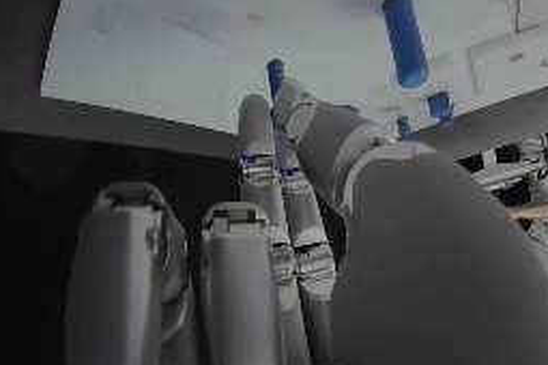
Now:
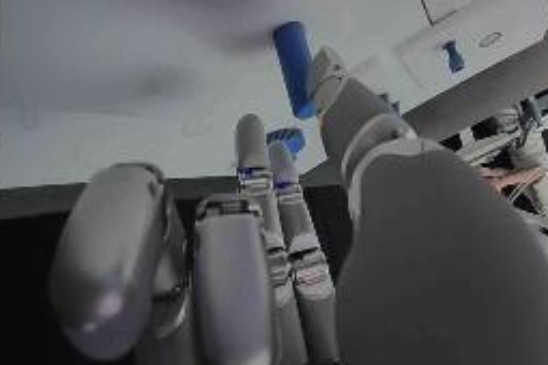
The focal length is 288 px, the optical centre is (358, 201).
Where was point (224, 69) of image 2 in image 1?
[325, 25]
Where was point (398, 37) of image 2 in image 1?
[477, 39]
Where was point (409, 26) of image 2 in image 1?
[490, 31]
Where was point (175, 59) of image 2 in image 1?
out of view
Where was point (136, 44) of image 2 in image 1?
out of view
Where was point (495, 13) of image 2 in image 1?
out of view
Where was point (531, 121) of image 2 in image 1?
out of view
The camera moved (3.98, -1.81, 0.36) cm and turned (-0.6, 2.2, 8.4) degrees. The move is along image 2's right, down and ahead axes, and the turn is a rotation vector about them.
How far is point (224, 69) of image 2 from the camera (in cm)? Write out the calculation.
Same point in image 1: (325, 25)
Lens distortion: too large to triangulate
Depth by eye ≈ 14.7 cm
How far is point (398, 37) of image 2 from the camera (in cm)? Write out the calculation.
Same point in image 1: (477, 39)
Lens distortion: too large to triangulate
Depth by eye ≈ 20.2 cm
